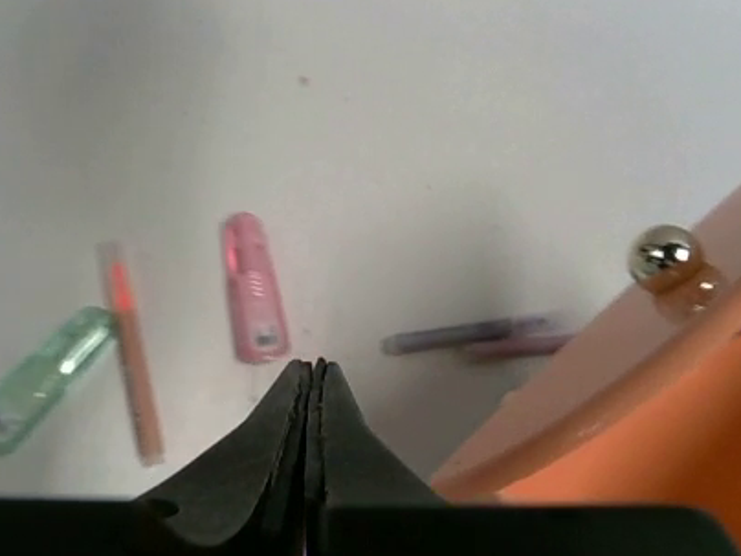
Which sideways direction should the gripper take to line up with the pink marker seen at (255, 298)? Left
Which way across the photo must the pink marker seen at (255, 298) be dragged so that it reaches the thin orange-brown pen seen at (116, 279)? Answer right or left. Left
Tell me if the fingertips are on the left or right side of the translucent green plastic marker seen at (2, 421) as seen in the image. Right
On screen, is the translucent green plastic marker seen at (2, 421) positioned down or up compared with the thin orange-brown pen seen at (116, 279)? Down
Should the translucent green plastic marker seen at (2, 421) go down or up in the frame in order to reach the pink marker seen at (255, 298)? Up
